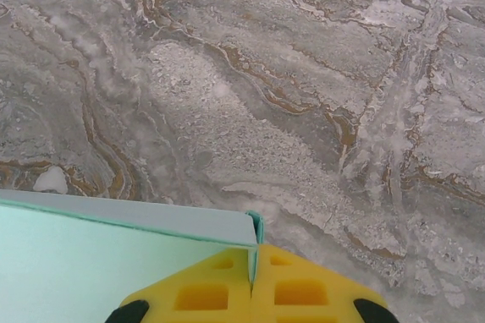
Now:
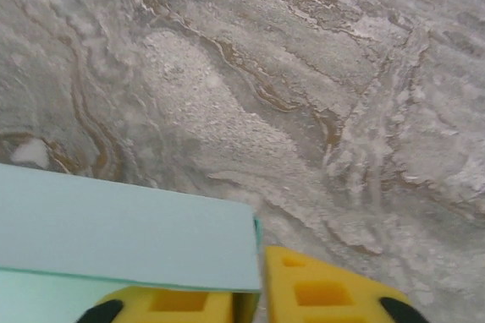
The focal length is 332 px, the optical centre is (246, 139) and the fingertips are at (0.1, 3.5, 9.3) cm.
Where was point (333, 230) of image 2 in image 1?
[354, 235]
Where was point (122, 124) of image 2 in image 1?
[134, 144]
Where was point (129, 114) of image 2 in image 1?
[139, 133]
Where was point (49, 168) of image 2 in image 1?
[68, 194]
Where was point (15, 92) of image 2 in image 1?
[31, 122]
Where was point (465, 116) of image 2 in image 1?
out of view
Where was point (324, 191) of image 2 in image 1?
[342, 195]
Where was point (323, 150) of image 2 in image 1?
[339, 152]
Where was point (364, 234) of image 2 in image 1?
[386, 237]
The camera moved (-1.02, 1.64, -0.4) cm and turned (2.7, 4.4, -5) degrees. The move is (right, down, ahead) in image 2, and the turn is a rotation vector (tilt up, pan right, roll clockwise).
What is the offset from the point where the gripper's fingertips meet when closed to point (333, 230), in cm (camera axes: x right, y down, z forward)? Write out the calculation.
Match in image 1: (354, 235)
Lens distortion: small
With the camera's turn undone = (354, 235) rotated by (-2.7, -4.4, 5) degrees = (319, 258)
Shift in y = 258 - 230 = 28 px
Pixels from centre = 258 - 139 = 119 px
Depth = (focal length · move down - pixels from centre · move ahead) / shift = (332 · 1.64 - 119 · (-0.4)) / 28 = (544.48 - (-47.6)) / 28 = 592.08 / 28 = 21.1 cm
Right of the camera = (x - centre x) · depth / focal length = (333 - 246) · 21.1 / 332 = 5.5 cm
Down from the camera = (y - centre y) · depth / focal length = (230 - 139) · 21.1 / 332 = 5.8 cm
From the fingertips = (right, down, depth) - fingertips = (5.5, 5.8, 21.1) - (0.1, 3.5, 9.3) = (5.4, 2.3, 11.8) cm
Between the fingers? no
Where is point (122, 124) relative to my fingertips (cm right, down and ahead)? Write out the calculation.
Match in image 1: (134, 144)
Lens distortion: small
With the camera's turn undone = (134, 144) rotated by (-2.7, -4.4, 5) degrees = (104, 149)
Shift in y = 149 - 124 = 25 px
Pixels from centre = 149 - 139 = 10 px
Depth = (focal length · move down - pixels from centre · move ahead) / shift = (332 · 1.64 - 10 · (-0.4)) / 25 = (544.48 - (-4)) / 25 = 548.48 / 25 = 21.9 cm
Right of the camera = (x - centre x) · depth / focal length = (122 - 246) · 21.9 / 332 = -8.2 cm
Down from the camera = (y - centre y) · depth / focal length = (124 - 139) · 21.9 / 332 = -1.0 cm
From the fingertips = (right, down, depth) - fingertips = (-8.2, -1.0, 21.9) - (0.1, 3.5, 9.3) = (-8.3, -4.5, 12.6) cm
Between the fingers? no
